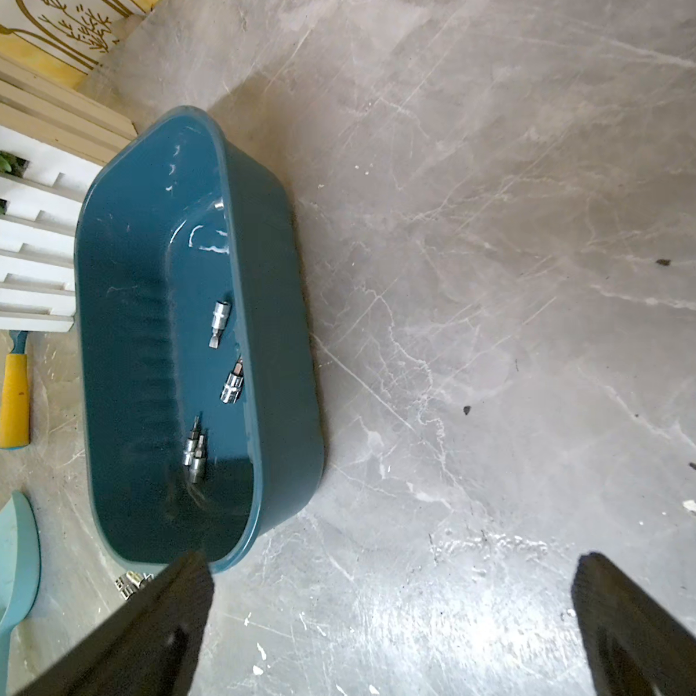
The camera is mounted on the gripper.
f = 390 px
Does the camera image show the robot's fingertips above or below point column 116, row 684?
above

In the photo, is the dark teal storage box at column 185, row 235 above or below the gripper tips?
above

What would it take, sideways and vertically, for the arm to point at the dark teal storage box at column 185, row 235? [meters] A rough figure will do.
0.16 m to the left, then 0.02 m up

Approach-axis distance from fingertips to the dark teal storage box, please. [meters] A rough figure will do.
0.26 m

